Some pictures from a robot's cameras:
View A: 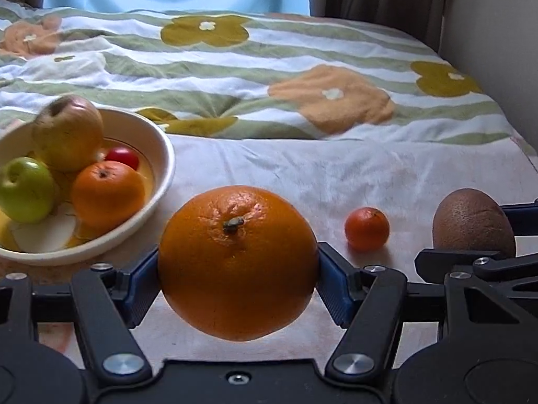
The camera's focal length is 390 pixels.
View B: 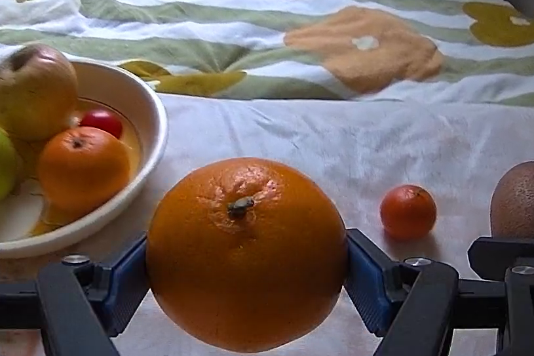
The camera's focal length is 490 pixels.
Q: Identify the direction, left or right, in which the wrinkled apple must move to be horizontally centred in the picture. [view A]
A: Right.
